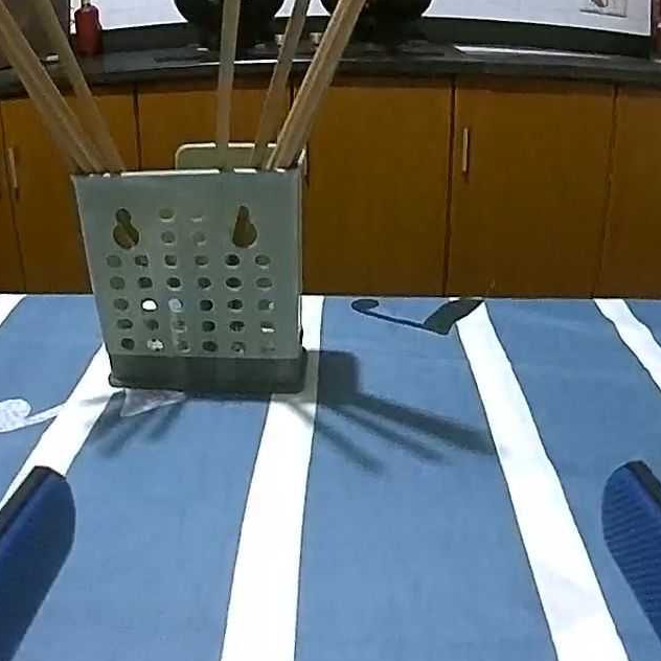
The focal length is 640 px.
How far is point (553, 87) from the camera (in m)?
1.428
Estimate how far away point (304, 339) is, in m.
0.463
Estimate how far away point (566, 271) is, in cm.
162.3
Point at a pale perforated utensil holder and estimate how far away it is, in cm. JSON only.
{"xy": [196, 257], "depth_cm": 36.3}
